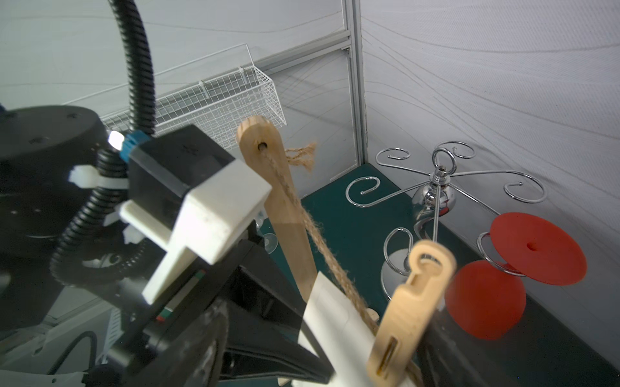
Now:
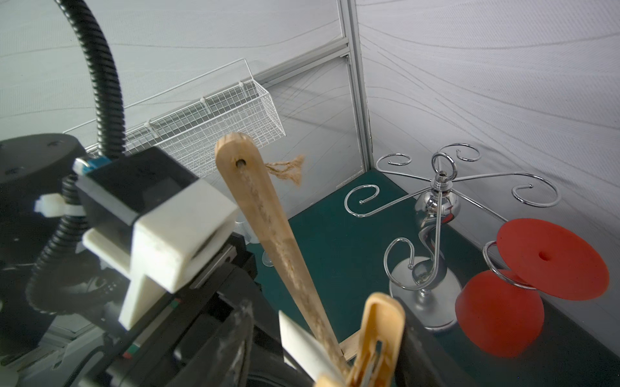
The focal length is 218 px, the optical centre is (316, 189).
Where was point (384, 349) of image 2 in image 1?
moved
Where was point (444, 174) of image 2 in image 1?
[443, 169]
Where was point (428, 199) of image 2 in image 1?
[426, 193]
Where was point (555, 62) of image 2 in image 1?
[548, 69]
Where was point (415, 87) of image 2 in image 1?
[414, 84]
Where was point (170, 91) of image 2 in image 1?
[167, 73]
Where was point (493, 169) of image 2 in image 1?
[484, 167]
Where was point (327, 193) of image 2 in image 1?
[321, 185]
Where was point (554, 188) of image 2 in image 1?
[541, 186]
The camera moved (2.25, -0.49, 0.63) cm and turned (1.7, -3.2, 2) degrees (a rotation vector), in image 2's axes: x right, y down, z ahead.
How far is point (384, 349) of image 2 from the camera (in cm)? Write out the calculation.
Same point in image 1: it moved, so can't triangulate
Depth ≈ 8.1 cm
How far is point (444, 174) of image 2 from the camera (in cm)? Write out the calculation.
Same point in image 1: (443, 169)
Lens distortion: small
Corrected for the turn = (443, 169) rotated by (-1.7, 3.2, -2) degrees = (459, 170)
Disparity in x = 459 - 444 = 15 px
Pixels from centre = 459 - 316 = 143 px
Depth = (focal length * move right - pixels from centre * move ahead) / disparity = (218 * 2.25 - 143 * 0.63) / 15 = (490.5 - 90.09) / 15 = 400.41 / 15 = 26.7 cm
